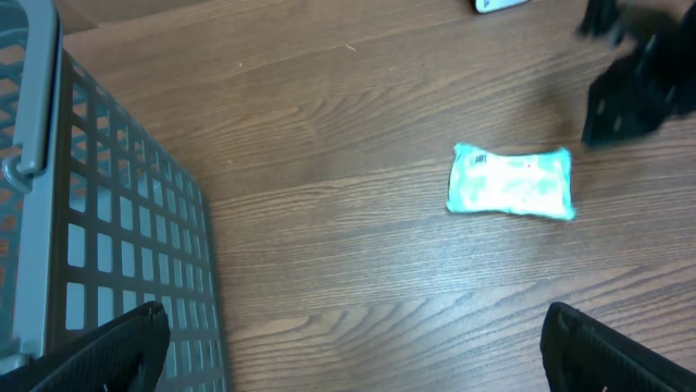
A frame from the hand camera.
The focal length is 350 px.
To be level with the thin green printed plastic packet, the gripper must still advance 30.3cm.
The lateral move that lines the hand up with the thin green printed plastic packet is 19.1cm to the right.
